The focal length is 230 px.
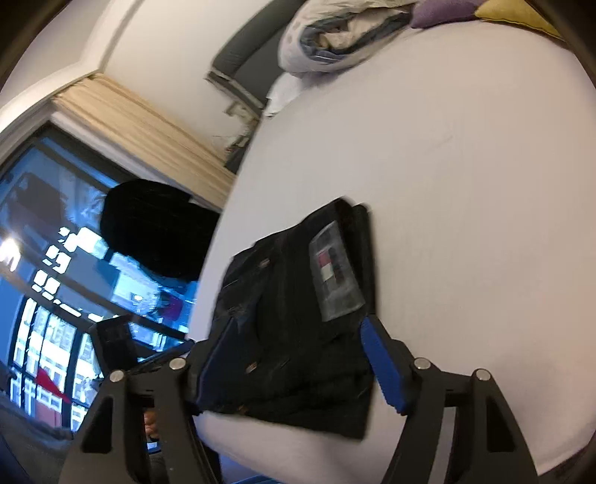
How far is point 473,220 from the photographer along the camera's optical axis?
6.37 inches

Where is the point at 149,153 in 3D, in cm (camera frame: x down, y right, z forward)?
(-86.5, -119.9, 145.7)

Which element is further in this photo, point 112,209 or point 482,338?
point 112,209

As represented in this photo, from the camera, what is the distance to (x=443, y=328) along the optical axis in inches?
5.82

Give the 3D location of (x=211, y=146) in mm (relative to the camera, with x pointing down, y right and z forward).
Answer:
(-1146, -860, 2025)

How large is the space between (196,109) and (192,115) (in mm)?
92

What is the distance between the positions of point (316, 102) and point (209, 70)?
5.041 feet

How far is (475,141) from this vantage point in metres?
0.180

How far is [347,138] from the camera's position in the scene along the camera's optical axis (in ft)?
1.279

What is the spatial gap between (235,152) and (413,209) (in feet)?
6.672

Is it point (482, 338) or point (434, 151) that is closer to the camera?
point (482, 338)

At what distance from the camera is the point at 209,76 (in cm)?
142.9

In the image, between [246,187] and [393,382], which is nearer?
[393,382]

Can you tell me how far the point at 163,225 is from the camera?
3.753 feet

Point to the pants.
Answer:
(298,317)

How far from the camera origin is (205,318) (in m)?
0.481

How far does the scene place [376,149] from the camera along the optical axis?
1.023ft

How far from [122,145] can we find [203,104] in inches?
34.70
